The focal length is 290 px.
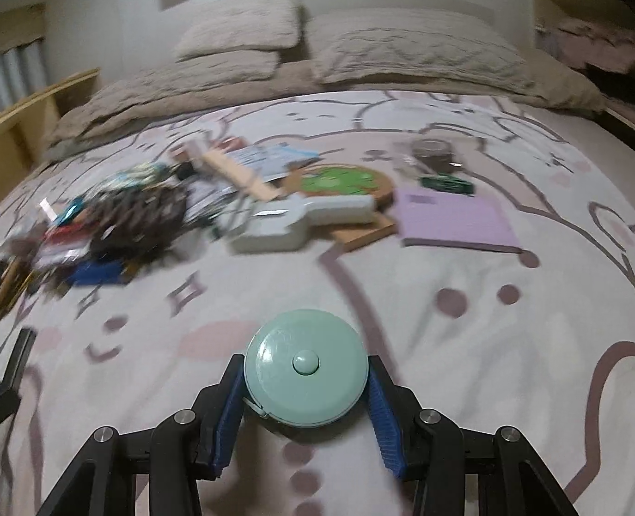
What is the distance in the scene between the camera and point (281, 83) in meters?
0.621

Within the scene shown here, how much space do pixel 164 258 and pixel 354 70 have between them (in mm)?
651

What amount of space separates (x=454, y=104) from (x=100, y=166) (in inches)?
30.28

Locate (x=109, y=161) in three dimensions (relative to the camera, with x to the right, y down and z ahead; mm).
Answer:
(-459, -234, 491)

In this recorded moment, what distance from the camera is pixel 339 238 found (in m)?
0.189

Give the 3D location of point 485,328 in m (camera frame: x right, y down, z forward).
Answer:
(0.089, 0.035, 0.129)

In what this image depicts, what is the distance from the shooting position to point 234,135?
0.413 meters

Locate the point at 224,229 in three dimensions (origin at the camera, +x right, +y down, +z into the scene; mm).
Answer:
(-63, -20, 187)

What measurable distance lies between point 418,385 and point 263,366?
69 mm

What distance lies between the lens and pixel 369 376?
0.101 meters

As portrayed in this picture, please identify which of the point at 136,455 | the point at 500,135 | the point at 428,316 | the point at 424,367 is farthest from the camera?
the point at 500,135

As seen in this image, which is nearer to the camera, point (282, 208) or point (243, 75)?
point (282, 208)

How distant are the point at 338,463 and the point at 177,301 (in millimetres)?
133

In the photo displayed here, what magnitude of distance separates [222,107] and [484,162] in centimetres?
62.0

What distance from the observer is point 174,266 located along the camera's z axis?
0.192 meters

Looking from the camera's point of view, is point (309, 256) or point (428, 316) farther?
point (309, 256)

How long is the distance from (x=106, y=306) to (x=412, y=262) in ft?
0.711

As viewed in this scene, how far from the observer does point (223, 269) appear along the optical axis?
0.183 metres

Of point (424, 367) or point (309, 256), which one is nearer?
point (424, 367)

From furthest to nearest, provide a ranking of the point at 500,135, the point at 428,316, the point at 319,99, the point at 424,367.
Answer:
the point at 319,99
the point at 500,135
the point at 428,316
the point at 424,367

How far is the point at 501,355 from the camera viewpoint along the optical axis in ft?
0.379

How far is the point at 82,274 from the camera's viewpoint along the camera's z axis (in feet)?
0.637

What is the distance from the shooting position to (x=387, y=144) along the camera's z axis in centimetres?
32.6
